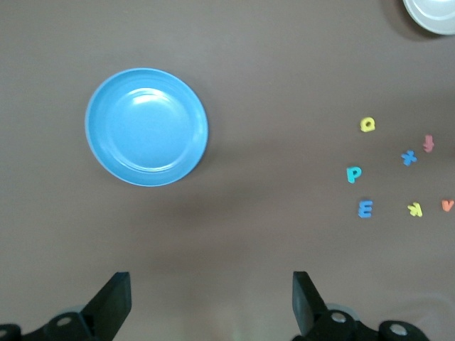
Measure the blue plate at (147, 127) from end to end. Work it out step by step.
Physical size ≈ 19.7 cm
Endpoints: (85, 127), (207, 127)
Size in pixels = 207 − 85 = 122 px
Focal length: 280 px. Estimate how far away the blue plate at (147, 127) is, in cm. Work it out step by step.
Depth = focal length × physical size ÷ size in pixels = 280 × 19.7 ÷ 122 = 45.2 cm
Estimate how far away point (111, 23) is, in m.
0.430
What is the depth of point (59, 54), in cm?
43.2
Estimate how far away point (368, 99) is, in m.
0.515
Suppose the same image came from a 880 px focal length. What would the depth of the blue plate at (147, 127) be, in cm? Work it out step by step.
Depth = focal length × physical size ÷ size in pixels = 880 × 19.7 ÷ 122 = 142.1 cm
